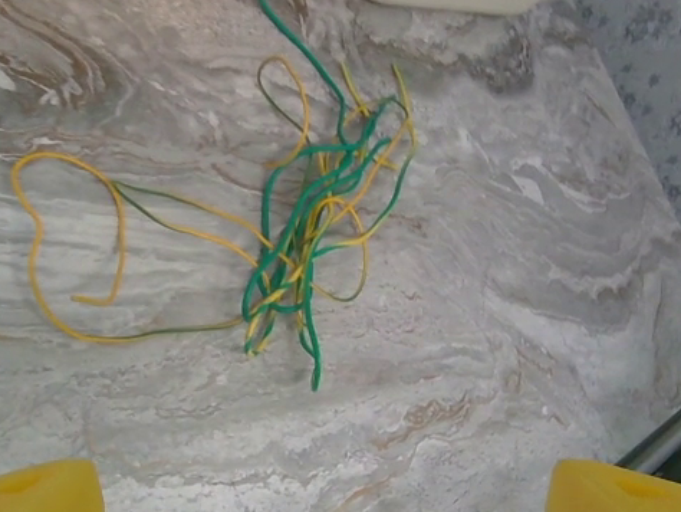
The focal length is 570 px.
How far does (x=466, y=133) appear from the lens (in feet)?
1.375

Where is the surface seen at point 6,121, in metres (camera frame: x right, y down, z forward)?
(-0.140, -0.056, 0.231)

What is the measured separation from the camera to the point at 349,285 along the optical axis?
306mm

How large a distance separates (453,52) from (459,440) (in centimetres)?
29.4

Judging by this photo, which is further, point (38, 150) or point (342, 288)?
point (342, 288)

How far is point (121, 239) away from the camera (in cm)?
24.2

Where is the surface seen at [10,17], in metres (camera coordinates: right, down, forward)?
(-0.148, -0.107, 0.249)

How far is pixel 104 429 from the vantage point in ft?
0.690

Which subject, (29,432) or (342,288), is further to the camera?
(342,288)

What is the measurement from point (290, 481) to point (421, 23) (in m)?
0.346

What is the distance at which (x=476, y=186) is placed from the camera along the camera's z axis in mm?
403

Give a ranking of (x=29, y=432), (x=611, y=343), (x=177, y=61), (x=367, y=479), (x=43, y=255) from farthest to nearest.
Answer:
(x=611, y=343) → (x=177, y=61) → (x=367, y=479) → (x=43, y=255) → (x=29, y=432)

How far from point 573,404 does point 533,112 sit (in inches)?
9.60

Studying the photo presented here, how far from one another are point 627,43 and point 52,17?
0.614 metres

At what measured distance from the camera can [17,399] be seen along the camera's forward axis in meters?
0.197

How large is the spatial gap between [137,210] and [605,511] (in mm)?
223

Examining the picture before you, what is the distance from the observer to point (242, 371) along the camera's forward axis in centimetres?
25.2

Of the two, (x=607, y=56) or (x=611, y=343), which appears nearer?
(x=611, y=343)

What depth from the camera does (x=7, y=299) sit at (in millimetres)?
207

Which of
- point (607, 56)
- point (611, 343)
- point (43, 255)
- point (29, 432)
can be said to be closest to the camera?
point (29, 432)

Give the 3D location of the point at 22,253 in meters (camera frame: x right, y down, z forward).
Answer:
(-0.126, -0.001, 0.216)

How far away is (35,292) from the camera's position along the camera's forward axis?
0.700 ft

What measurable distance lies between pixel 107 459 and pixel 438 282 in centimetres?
21.2
